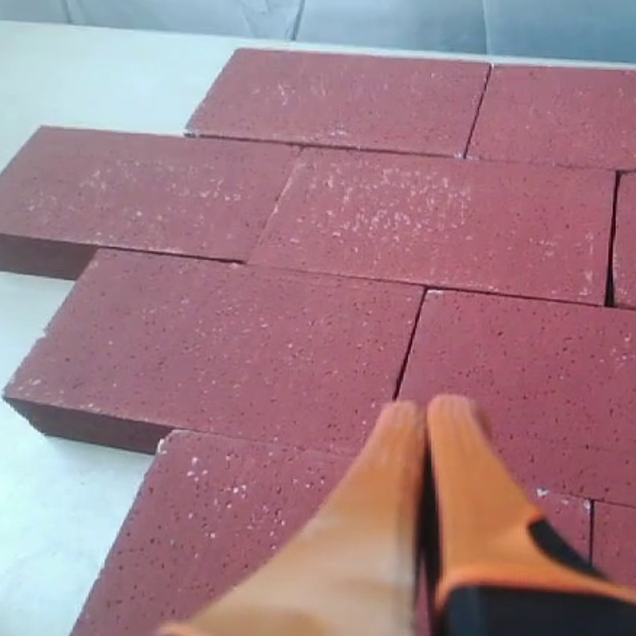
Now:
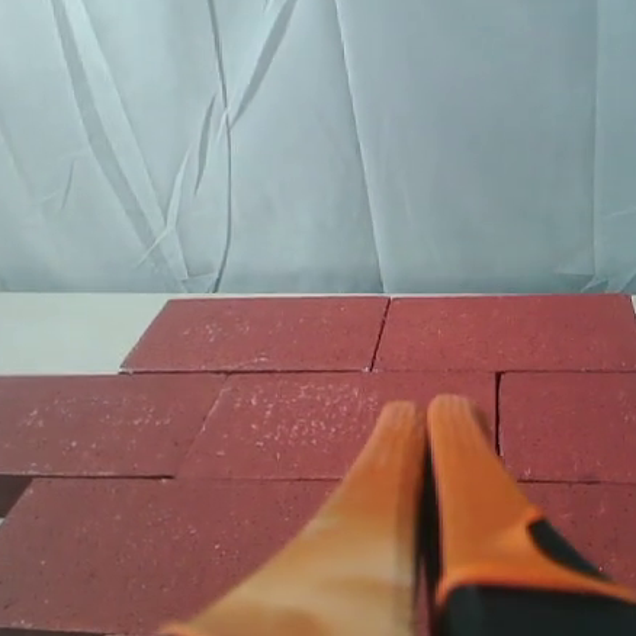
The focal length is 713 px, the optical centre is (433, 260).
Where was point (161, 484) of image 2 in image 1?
[232, 269]
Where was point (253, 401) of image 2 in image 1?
[330, 183]
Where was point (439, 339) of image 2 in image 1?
[548, 122]
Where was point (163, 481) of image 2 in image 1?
[233, 266]
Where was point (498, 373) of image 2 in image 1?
[619, 173]
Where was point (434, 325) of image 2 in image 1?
[544, 105]
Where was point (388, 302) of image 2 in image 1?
[489, 70]
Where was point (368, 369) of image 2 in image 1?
[461, 155]
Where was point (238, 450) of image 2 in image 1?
[313, 239]
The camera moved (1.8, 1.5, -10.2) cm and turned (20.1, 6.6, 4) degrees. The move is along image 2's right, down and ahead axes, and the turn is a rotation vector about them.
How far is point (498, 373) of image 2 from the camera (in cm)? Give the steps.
Match in image 1: (619, 173)
Lens distortion: small
Without the rotation = (619, 173) rotated by (-20.1, -6.6, -4) degrees = (537, 416)
Parallax in y = 416 - 373 = 43 px
Pixels from centre = 416 - 260 = 156 px
Depth = (focal length * move down - pixels from centre * move ahead) / parallax = (713 * 1.5 - 156 * (-10.2)) / 43 = (1069.5 - (-1591.2)) / 43 = 2660.7 / 43 = 61.9 cm
